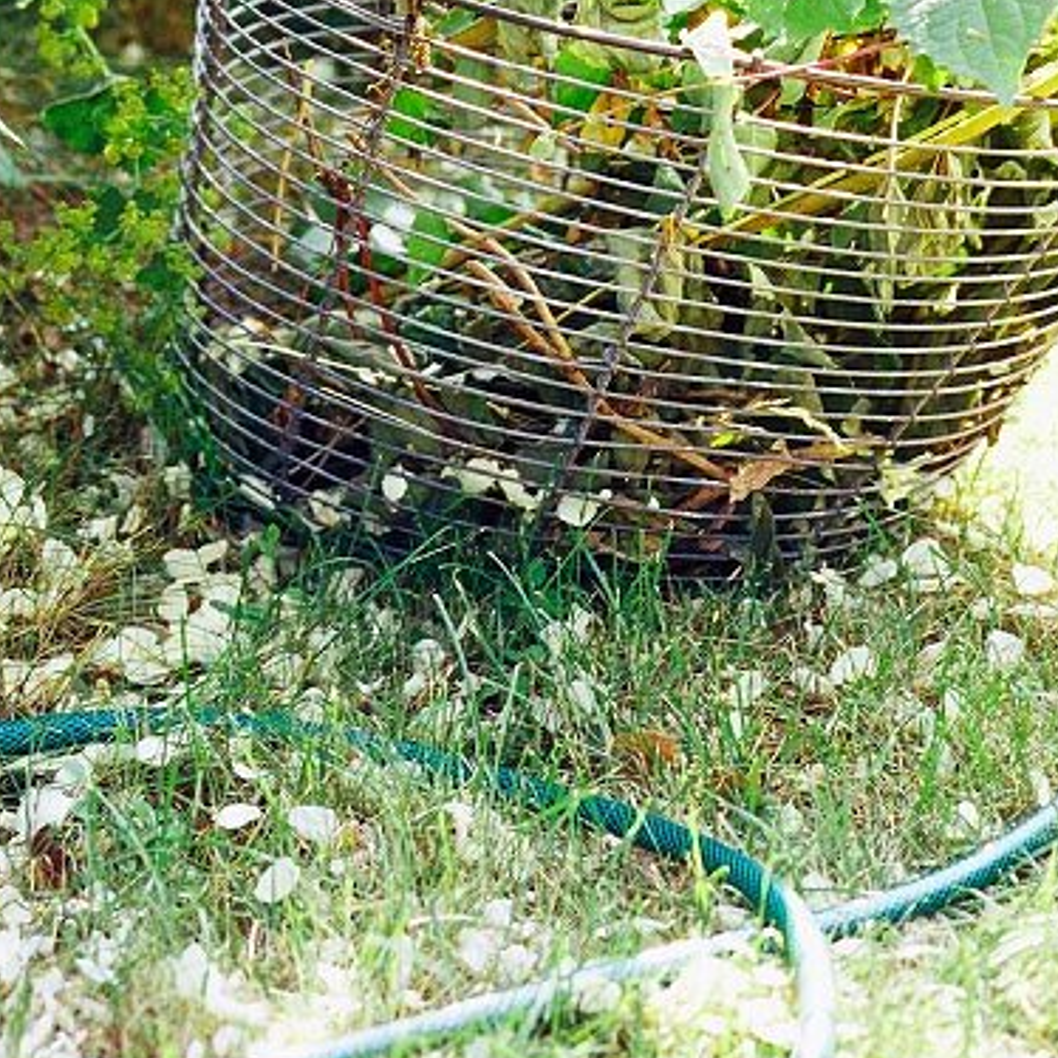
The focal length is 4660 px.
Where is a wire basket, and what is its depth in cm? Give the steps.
Position in the image: (584, 210)
Endpoints: (202, 32), (1014, 397)
Apparent size = √((1014 - 202)² + (397 - 32)²) = 890 px
Physical size ≈ 41.0 cm
Depth = focal length × physical size / apparent size = 4660 × 41.0 / 890 = 214.7 cm
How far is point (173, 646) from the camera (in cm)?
210.4
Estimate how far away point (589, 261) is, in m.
2.14
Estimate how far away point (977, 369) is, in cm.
217.2
